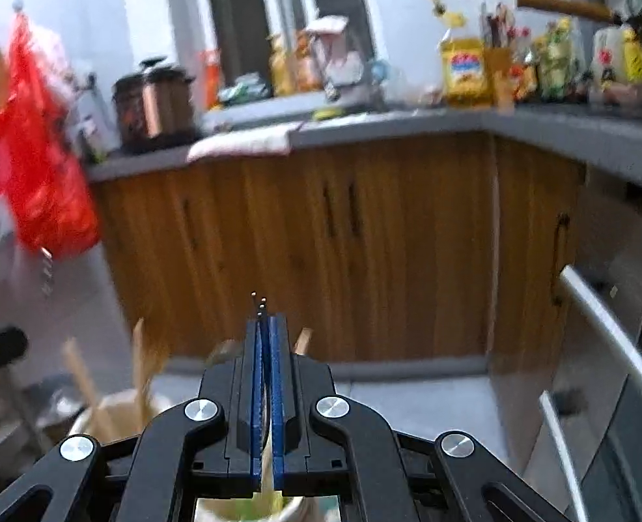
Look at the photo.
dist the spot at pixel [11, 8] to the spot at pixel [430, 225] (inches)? 52.9 inches
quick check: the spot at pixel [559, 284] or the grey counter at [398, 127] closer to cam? The spot at pixel [559, 284]
